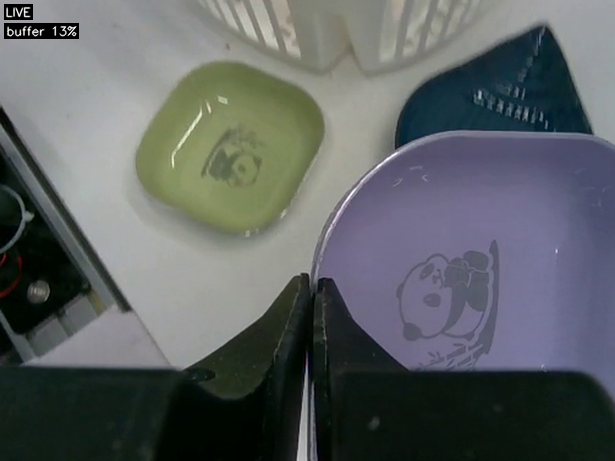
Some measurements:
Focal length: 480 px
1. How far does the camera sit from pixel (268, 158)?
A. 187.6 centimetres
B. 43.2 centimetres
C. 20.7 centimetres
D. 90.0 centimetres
B. 43.2 centimetres
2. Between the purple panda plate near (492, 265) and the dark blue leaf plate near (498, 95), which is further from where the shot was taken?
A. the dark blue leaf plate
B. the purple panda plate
A. the dark blue leaf plate
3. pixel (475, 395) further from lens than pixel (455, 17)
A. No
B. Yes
A. No
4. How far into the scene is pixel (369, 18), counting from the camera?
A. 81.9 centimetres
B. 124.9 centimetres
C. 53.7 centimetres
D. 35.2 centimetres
D. 35.2 centimetres
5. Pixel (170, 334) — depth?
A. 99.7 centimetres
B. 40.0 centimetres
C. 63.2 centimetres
B. 40.0 centimetres
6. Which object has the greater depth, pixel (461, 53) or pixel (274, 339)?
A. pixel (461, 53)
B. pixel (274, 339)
A. pixel (461, 53)
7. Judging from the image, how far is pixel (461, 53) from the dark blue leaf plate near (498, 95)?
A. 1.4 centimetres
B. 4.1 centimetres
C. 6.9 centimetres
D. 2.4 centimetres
C. 6.9 centimetres
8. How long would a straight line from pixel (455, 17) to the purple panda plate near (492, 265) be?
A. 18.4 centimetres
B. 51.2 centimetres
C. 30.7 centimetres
C. 30.7 centimetres
